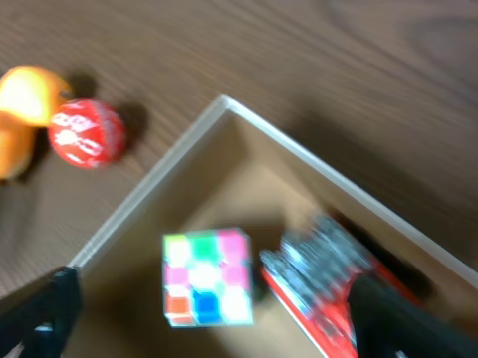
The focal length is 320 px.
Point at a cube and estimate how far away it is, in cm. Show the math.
Location: (206, 276)
Edge pixels: (162, 279), (251, 276)
Span in the image = sqrt((251 - 162)^2 + (279 - 276)^2) = 89 px
Physical span ≈ 6.0 cm
Depth = focal length * physical span / span in the image = 320 * 6.0 / 89 = 21.6 cm
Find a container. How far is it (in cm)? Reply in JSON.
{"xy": [149, 194], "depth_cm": 20.5}
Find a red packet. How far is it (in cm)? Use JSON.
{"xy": [334, 283], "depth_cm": 18.9}
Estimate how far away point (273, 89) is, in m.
0.30
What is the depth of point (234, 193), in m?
0.28
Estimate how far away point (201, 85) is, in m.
0.32
